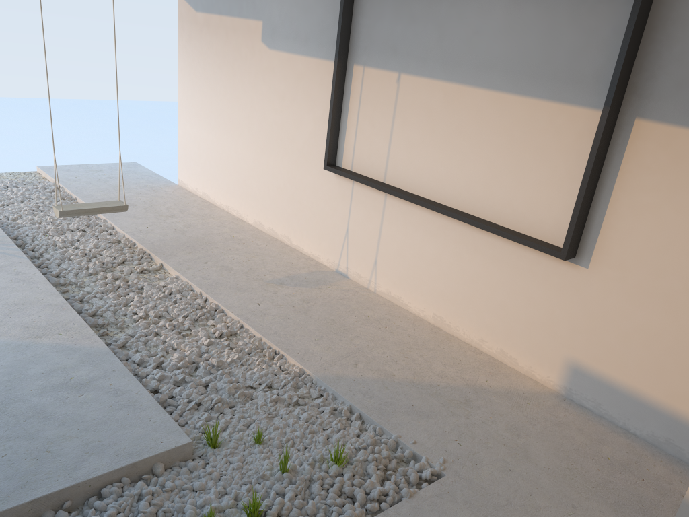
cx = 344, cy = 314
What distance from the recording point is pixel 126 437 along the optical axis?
245cm

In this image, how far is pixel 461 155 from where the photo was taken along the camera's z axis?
3.45 m

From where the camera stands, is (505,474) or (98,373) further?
(98,373)

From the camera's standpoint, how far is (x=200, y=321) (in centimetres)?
366

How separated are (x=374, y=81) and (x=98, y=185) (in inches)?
132

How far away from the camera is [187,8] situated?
17.8 ft

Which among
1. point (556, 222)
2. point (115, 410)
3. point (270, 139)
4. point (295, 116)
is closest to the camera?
point (115, 410)

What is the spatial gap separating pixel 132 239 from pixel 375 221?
1.97 metres

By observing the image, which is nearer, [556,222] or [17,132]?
[556,222]

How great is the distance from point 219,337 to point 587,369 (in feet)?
6.79

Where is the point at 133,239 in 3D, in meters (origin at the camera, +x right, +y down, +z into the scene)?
(-1.66, -0.59, 4.67)

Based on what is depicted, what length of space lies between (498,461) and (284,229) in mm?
2910

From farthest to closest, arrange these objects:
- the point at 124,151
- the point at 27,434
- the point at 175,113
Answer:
1. the point at 175,113
2. the point at 124,151
3. the point at 27,434

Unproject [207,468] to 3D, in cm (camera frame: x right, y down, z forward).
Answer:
(-57, 63, 246)

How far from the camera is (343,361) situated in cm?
334

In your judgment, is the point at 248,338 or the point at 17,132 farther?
the point at 17,132

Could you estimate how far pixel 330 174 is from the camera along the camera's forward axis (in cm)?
438

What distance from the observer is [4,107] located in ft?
42.1

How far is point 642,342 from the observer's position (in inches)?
114

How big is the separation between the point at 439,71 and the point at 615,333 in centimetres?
178

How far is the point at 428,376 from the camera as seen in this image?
330cm

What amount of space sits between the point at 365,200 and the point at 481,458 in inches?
83.5

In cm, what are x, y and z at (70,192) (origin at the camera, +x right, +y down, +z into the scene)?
(-257, -115, 559)
